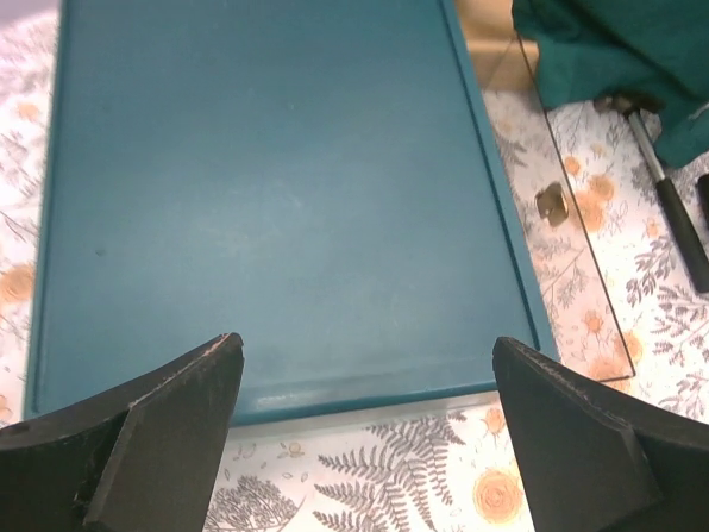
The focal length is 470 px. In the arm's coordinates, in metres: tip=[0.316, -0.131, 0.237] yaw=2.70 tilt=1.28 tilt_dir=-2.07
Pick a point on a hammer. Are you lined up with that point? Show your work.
Hammer: pixel (704, 280)
Spot straight below the gripper: (341, 383)
Error right in the picture ≈ 0.374 m
Error up in the picture ≈ 0.146 m
Picture right, in the arm's axes = (cos(yaw), sin(yaw)) = (cos(2.70), sin(2.70)) = (-0.904, 0.427)
Picture up, in the arm's axes = (-sin(yaw), cos(yaw)) = (-0.427, -0.904)
Move = error right * picture right + error up * picture up = 0.374 * (-0.904, 0.427) + 0.146 * (-0.427, -0.904) = (-0.400, 0.028) m
New position = tip + move = (0.316, -0.131) + (-0.400, 0.028) = (-0.084, -0.103) m
Distance to move = sqrt((-0.400)^2 + 0.028^2) = 0.401 m
Lined up (within 0.02 m)? 0.401 >= 0.02, so no
